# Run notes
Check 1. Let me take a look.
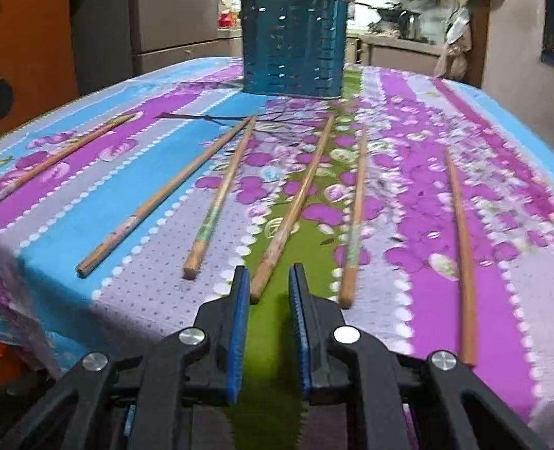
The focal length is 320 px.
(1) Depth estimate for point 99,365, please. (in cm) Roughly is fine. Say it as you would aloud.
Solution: seven centimetres
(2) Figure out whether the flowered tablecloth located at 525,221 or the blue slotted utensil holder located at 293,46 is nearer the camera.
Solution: the flowered tablecloth
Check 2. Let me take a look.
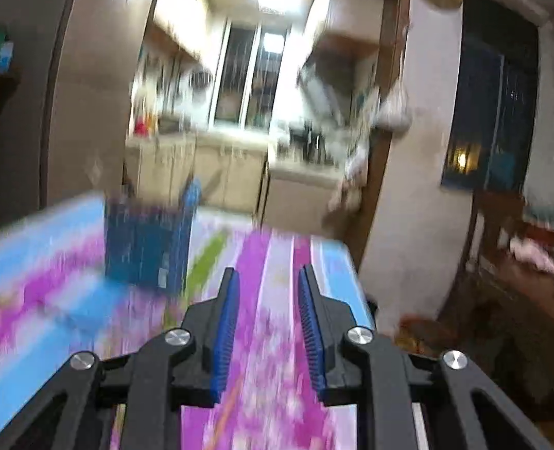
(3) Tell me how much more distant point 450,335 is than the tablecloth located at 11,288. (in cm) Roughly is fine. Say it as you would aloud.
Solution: one hundred eighteen centimetres
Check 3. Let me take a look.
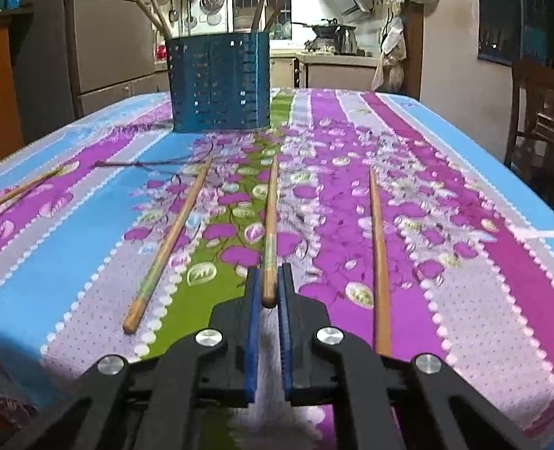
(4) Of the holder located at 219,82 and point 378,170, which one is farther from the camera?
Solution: the holder located at 219,82
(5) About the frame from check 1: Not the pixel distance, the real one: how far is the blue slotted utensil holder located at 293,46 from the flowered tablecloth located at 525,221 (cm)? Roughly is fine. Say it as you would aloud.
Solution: thirty-four centimetres
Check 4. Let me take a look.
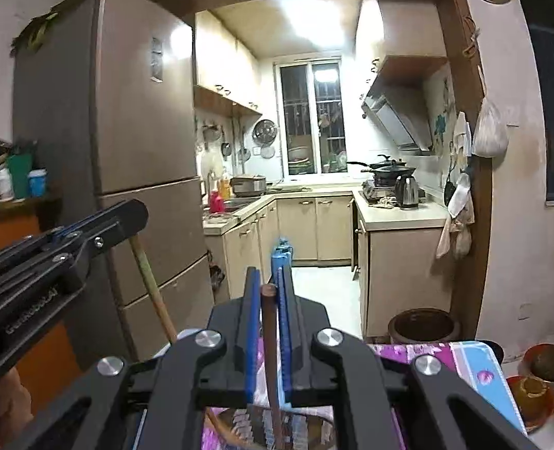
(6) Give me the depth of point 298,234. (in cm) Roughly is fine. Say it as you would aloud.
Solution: three hundred twenty-five centimetres
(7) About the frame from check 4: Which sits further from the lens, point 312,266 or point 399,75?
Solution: point 312,266
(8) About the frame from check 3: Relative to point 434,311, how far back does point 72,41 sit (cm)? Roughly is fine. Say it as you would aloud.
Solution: fifty-eight centimetres
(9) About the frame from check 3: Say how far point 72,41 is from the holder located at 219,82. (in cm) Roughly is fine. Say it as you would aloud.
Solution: seventy-eight centimetres
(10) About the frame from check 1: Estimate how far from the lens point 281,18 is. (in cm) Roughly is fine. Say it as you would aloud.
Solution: thirty-five centimetres
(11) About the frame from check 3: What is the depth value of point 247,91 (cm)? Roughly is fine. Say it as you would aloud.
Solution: forty centimetres
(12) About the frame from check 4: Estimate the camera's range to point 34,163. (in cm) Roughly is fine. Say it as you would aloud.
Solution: seventy-nine centimetres
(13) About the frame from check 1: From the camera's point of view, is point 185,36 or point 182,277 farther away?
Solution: point 185,36
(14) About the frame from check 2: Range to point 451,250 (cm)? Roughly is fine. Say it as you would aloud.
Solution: one hundred seventy-four centimetres
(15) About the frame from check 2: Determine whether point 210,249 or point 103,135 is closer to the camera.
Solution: point 210,249
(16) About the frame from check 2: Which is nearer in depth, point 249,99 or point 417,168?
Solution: point 417,168
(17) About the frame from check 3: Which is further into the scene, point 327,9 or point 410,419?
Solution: point 327,9
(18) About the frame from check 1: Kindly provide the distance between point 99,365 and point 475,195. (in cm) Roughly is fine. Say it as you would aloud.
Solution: twenty-five centimetres
